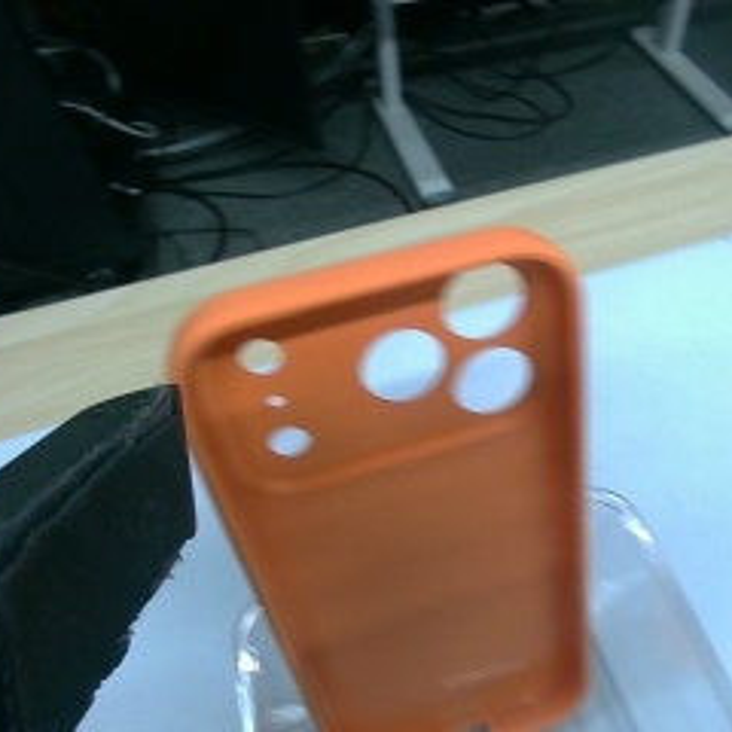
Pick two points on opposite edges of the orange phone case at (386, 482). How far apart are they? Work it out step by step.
True span ≈ 8.1 cm
Edge pixels: (208, 486), (580, 479)
Span in pixels = √((580 − 208)² + (486 − 479)²) = 372 px
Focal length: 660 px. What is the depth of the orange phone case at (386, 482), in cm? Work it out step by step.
Depth = focal length × true span ÷ span in pixels = 660 × 8.1 ÷ 372 = 14.4 cm
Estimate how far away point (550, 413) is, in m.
0.14
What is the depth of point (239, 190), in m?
1.49
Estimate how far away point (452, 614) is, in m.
0.17
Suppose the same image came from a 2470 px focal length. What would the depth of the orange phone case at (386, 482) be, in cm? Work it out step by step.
Depth = focal length × true span ÷ span in pixels = 2470 × 8.1 ÷ 372 = 53.8 cm
